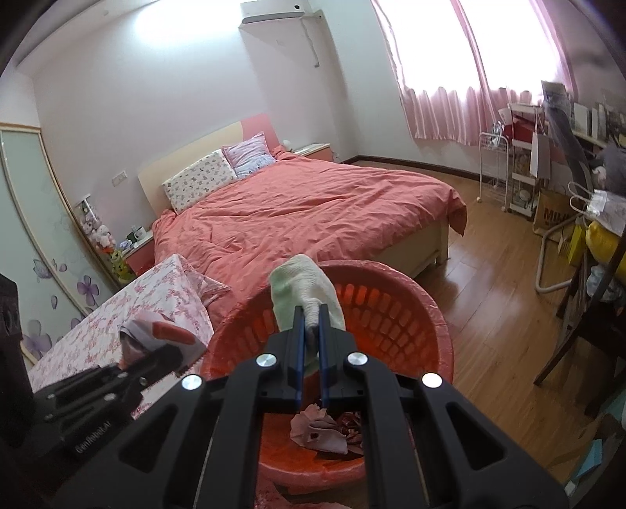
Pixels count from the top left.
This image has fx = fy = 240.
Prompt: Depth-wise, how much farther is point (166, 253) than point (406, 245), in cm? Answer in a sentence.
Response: The depth of point (166, 253) exceeds that of point (406, 245) by 33 cm.

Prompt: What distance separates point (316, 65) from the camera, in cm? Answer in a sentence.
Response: The range from the camera to point (316, 65) is 233 cm.

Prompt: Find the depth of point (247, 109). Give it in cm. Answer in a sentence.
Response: The distance between the camera and point (247, 109) comes out to 220 cm.

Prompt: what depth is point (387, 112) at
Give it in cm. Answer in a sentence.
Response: Looking through the camera, point (387, 112) is about 229 cm away.

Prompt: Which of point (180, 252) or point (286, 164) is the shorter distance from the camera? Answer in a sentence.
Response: Between point (180, 252) and point (286, 164), the one more in the foreground is point (180, 252).

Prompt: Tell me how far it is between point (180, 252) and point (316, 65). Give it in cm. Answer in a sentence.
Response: From point (180, 252) to point (316, 65) it is 273 cm.

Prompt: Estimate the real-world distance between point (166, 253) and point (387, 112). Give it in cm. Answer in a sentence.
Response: The distance separating point (166, 253) and point (387, 112) is roughly 257 cm.

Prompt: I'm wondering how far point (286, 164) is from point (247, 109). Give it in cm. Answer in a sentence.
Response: A string stretched from point (247, 109) to point (286, 164) would measure 93 cm.

